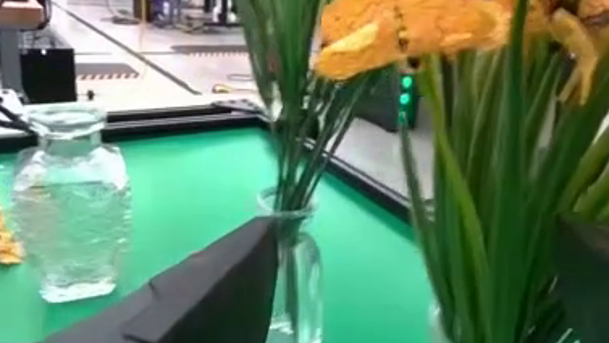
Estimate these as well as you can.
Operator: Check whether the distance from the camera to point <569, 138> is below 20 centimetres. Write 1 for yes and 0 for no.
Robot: 1
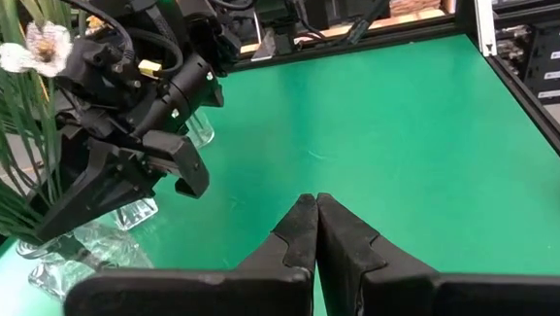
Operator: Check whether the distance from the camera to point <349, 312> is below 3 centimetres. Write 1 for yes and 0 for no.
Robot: 0
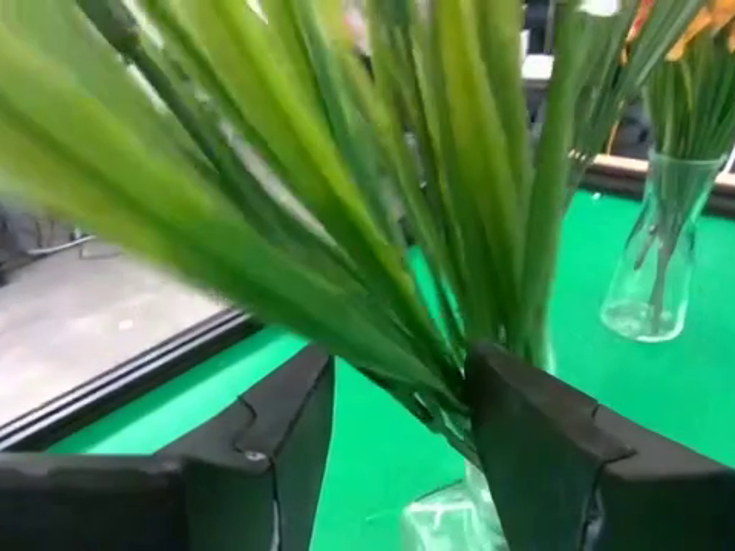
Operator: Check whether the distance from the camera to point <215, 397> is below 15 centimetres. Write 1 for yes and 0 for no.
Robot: 0
